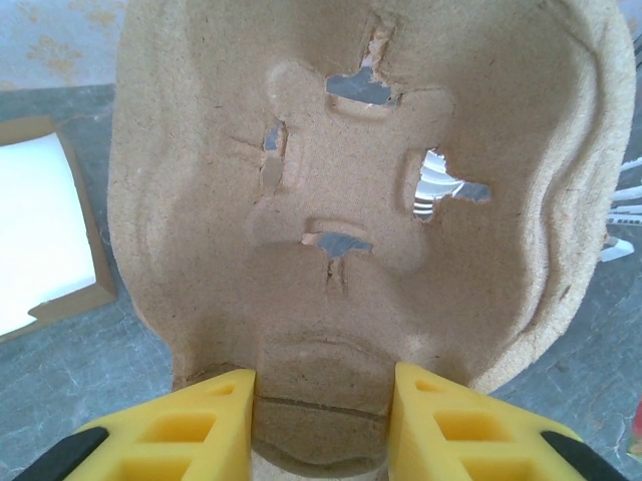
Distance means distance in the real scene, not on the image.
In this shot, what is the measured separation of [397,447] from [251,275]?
5.4cm

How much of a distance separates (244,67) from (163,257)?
50 millimetres

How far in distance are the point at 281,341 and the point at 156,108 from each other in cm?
5.8

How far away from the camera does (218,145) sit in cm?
9.9

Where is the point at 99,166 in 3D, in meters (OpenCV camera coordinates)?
(-0.258, -0.089, 0.467)

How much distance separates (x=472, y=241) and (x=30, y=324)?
1.344ft

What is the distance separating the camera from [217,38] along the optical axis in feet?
0.291

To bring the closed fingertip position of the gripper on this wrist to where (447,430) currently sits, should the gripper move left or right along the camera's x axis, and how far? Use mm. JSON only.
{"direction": "right", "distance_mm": 23}

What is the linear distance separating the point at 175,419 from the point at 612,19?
0.113 m

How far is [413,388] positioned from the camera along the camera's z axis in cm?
7.9

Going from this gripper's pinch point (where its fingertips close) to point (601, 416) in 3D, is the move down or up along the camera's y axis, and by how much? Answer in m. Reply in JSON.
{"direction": "down", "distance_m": 0.157}

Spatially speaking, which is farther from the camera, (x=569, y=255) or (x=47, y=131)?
(x=47, y=131)

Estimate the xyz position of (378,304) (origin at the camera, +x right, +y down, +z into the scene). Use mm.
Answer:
(16, 16, 103)

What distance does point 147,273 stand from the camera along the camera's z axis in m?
0.091

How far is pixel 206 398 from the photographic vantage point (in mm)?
75

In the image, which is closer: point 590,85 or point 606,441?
point 590,85

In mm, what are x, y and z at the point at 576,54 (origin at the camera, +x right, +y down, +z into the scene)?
(54, -38, 80)

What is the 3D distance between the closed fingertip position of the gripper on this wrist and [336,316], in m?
0.017

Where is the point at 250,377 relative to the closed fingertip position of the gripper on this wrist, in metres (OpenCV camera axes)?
(-0.015, -0.006, -0.010)

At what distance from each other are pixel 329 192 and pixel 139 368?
350 mm

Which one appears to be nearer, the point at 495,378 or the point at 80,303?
the point at 495,378

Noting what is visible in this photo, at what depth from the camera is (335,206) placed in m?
0.120

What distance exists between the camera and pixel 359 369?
0.089m

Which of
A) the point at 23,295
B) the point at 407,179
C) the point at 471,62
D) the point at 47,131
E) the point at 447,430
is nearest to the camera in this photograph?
the point at 447,430

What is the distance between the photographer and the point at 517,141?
0.298 ft

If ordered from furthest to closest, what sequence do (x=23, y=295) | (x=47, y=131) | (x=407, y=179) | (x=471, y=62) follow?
(x=47, y=131)
(x=23, y=295)
(x=407, y=179)
(x=471, y=62)

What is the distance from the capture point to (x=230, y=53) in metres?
0.093
